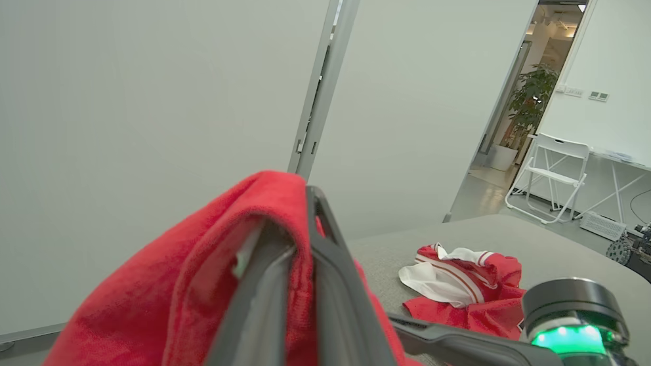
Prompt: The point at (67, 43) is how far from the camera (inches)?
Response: 17.9 in

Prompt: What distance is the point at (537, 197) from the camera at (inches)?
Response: 135.0 in

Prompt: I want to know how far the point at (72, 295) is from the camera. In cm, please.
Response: 59.7 cm

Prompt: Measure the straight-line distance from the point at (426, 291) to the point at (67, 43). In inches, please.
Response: 27.8 in

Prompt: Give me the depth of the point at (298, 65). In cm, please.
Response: 74.0 cm

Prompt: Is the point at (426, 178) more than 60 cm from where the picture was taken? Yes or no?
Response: yes

